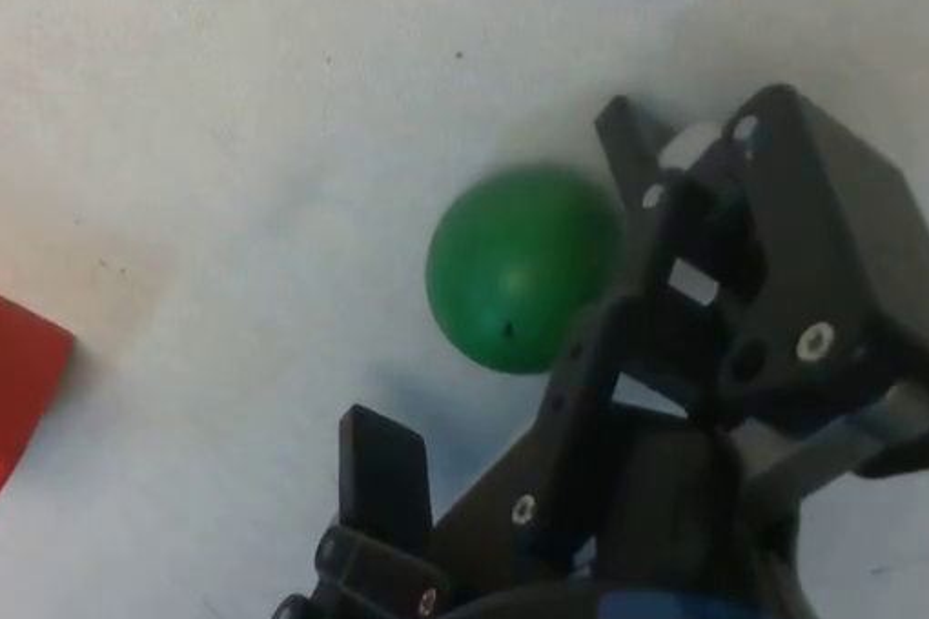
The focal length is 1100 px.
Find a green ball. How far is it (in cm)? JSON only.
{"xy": [523, 246], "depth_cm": 22.1}
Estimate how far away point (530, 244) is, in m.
0.220
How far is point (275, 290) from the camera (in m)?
0.277
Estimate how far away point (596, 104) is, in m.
0.235
